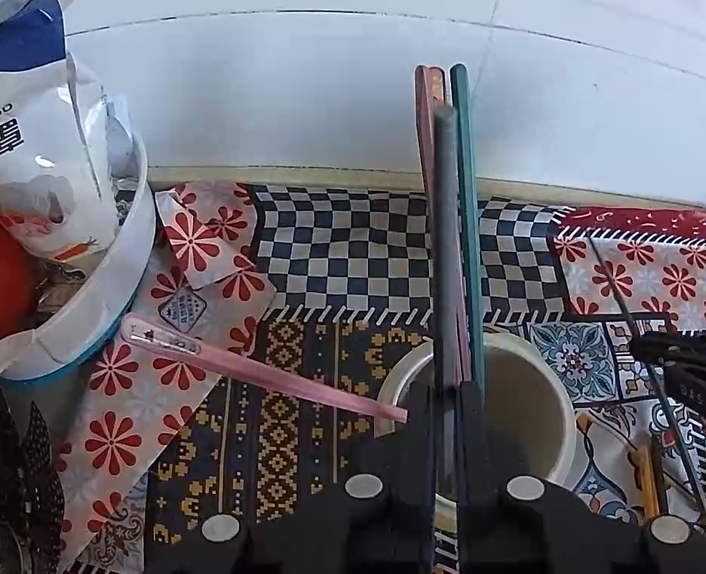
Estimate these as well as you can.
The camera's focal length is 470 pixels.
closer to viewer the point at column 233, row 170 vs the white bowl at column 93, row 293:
the white bowl at column 93, row 293
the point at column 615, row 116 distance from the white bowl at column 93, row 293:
34.4 centimeters
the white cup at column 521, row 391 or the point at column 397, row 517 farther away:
the white cup at column 521, row 391
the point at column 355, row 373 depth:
30.0 centimeters
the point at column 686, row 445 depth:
26.0 centimeters
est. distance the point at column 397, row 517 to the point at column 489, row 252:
30.0 centimeters
